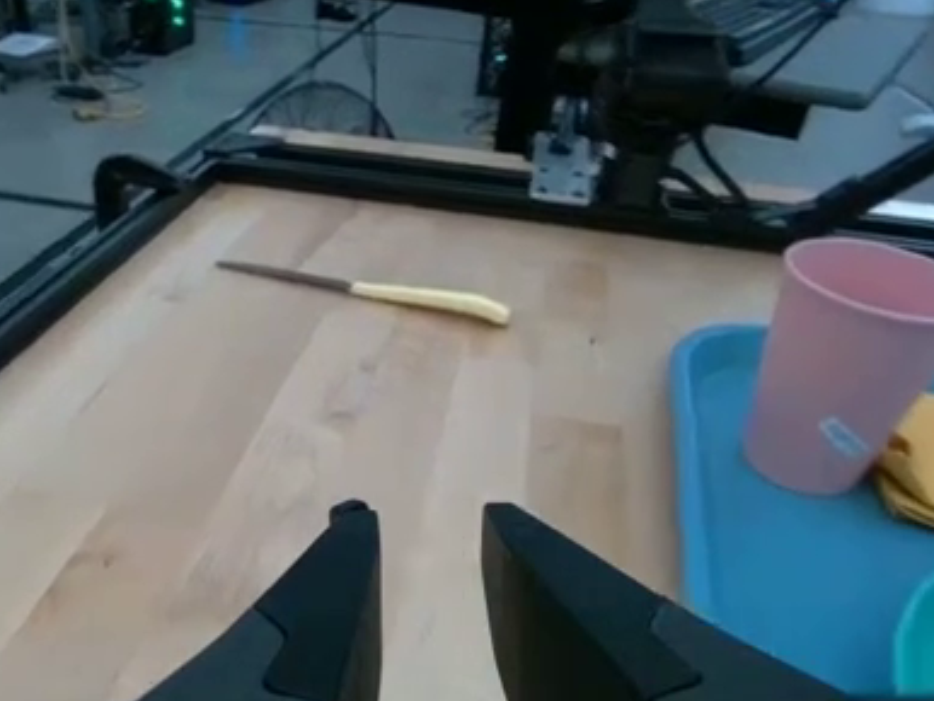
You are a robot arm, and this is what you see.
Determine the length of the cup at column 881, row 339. ~11.9 centimetres
